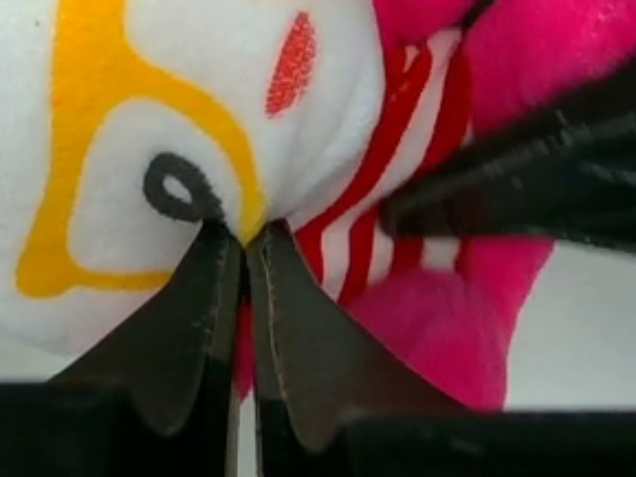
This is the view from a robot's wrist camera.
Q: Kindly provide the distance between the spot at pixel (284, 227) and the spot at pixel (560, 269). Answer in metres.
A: The direct distance between the spot at pixel (284, 227) and the spot at pixel (560, 269) works out to 0.351 m.
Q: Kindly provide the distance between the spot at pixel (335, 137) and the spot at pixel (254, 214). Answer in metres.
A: The direct distance between the spot at pixel (335, 137) and the spot at pixel (254, 214) works out to 0.018 m.
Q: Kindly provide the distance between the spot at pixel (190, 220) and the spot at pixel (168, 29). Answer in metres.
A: The direct distance between the spot at pixel (190, 220) and the spot at pixel (168, 29) works out to 0.030 m.
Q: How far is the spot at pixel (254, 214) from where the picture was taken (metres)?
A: The spot at pixel (254, 214) lies at roughly 0.129 m from the camera.
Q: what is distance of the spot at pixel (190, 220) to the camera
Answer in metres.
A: The distance between the lens and the spot at pixel (190, 220) is 0.129 m.
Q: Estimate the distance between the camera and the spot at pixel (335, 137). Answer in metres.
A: The spot at pixel (335, 137) is at a depth of 0.133 m.
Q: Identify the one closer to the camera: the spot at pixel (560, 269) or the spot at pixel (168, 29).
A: Of the spot at pixel (560, 269) and the spot at pixel (168, 29), the shallower in depth is the spot at pixel (168, 29).
